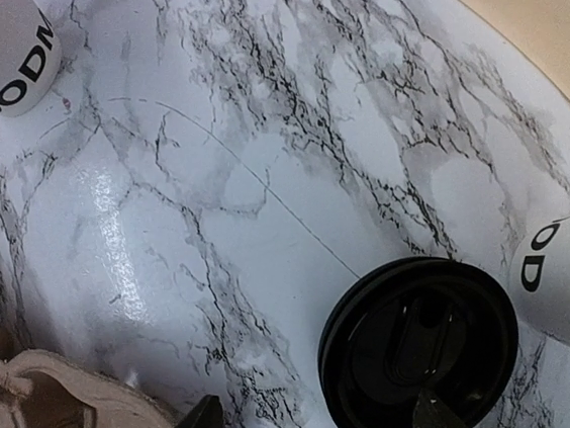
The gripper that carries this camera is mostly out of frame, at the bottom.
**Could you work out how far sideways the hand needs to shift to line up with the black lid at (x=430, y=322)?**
5.1 cm to the right

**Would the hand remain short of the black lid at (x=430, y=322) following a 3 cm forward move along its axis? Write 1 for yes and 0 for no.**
1

